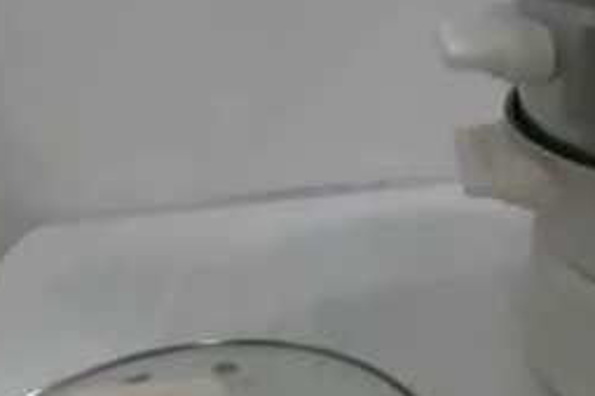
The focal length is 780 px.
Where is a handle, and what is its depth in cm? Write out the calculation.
Pixel: (495, 43)
Opposite edges: (439, 43), (551, 43)
Apparent size = 551 − 439 = 112 px
Actual size ≈ 5.0 cm
Depth = focal length × actual size / apparent size = 780 × 5.0 / 112 = 34.8 cm
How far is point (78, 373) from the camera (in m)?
0.48
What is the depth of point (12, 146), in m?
0.70
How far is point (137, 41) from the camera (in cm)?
65.8
